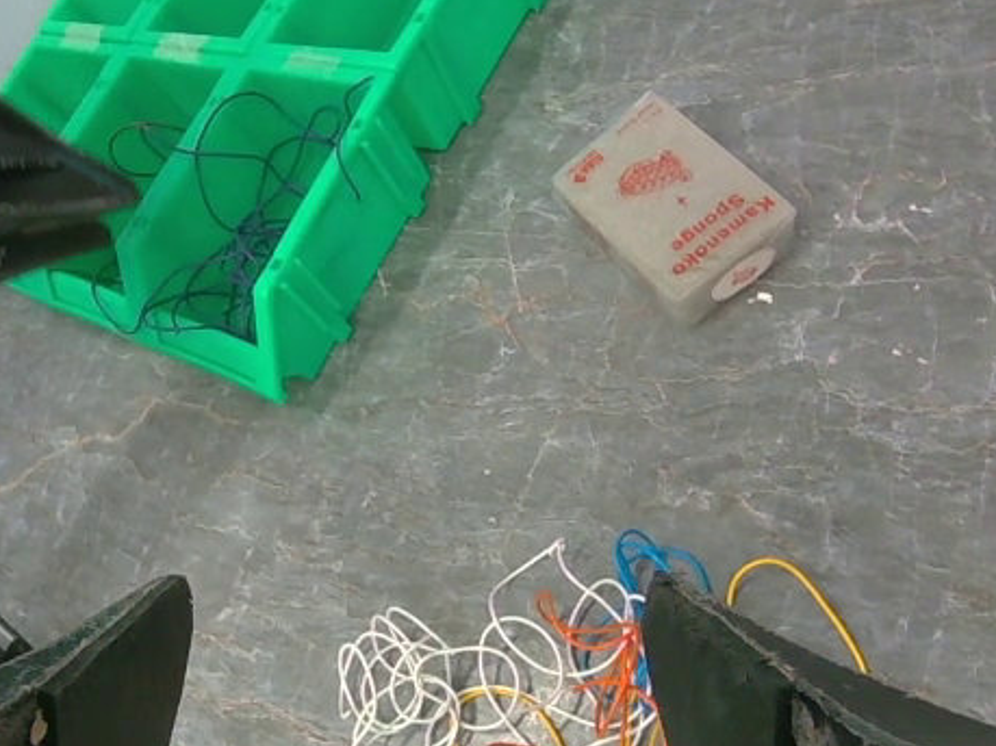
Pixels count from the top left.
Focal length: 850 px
[request] Quick one: fingertip distance to the sponge box at x=669, y=200?
[A] 32.5 cm
[B] 17.0 cm
[C] 62.1 cm
[reply] [A]
